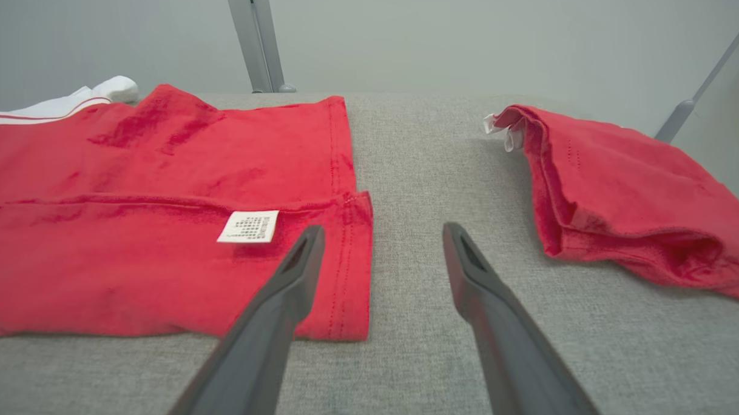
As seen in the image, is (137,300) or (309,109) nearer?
(137,300)

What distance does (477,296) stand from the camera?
3.00 inches

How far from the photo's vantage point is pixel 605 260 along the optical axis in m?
0.183

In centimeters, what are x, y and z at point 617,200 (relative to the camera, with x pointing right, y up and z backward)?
(14.2, 0.4, -16.6)

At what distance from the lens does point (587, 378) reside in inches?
5.42

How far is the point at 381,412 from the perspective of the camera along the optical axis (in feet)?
0.415

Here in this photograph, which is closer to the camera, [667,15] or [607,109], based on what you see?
[667,15]

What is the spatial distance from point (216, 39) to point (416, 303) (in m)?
0.673

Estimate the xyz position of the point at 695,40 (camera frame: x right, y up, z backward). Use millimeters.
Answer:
(688, 354, -578)

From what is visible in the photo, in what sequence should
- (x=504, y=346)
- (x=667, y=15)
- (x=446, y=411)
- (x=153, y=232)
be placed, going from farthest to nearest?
(x=667, y=15) > (x=153, y=232) > (x=446, y=411) > (x=504, y=346)

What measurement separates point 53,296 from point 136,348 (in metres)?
0.062

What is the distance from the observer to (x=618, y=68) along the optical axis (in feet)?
2.060

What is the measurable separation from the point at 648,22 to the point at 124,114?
88.4 centimetres

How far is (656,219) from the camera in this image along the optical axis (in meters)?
0.162

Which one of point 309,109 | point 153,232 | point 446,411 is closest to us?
point 446,411

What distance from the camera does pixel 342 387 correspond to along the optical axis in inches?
5.20

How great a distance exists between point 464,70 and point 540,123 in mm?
527

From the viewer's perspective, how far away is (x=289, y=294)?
7.8 cm

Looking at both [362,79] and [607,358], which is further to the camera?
[362,79]

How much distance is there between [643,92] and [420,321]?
85.6 cm

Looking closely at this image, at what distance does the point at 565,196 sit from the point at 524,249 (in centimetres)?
4.3

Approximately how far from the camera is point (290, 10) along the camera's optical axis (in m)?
0.569

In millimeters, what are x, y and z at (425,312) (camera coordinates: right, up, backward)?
(29, -56, -156)
